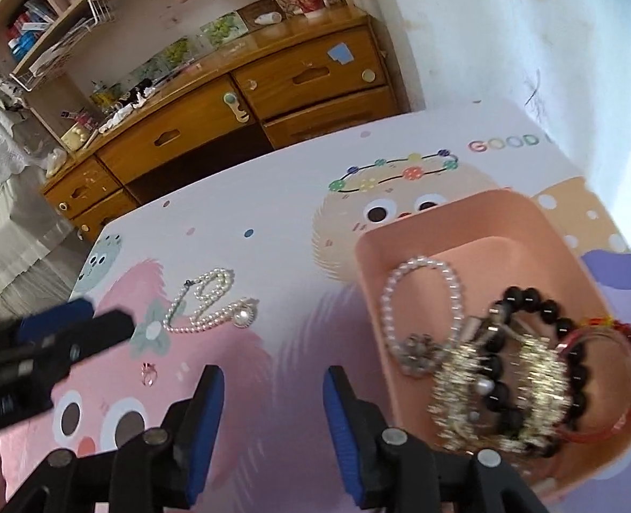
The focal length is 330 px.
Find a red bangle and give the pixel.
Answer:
(602, 385)

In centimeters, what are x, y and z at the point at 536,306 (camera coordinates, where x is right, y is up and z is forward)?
(13.2, -2.5, 16.0)

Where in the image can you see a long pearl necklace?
[207, 305]

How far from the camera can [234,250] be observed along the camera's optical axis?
314 millimetres

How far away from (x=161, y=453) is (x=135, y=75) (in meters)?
1.49

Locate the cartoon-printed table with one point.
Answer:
[272,219]

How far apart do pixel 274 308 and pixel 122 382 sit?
0.17 m

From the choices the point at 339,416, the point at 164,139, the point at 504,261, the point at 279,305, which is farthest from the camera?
the point at 164,139

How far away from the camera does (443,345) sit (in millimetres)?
182

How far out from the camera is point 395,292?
220 mm

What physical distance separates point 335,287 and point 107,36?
142.4 cm

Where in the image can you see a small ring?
(148, 375)

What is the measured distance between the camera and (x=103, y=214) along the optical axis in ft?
3.18

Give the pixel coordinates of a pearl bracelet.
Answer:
(422,295)

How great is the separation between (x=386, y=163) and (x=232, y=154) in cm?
64.2

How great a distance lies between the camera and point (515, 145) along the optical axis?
275 millimetres

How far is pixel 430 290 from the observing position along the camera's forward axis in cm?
21.2

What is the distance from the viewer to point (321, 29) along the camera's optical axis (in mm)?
594

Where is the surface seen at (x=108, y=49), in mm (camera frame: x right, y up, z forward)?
(-808, 899, 952)

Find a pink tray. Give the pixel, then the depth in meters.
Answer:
(378,252), 0.215 meters

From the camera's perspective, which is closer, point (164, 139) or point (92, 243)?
point (164, 139)

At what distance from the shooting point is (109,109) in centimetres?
109.7

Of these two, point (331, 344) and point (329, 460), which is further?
point (331, 344)
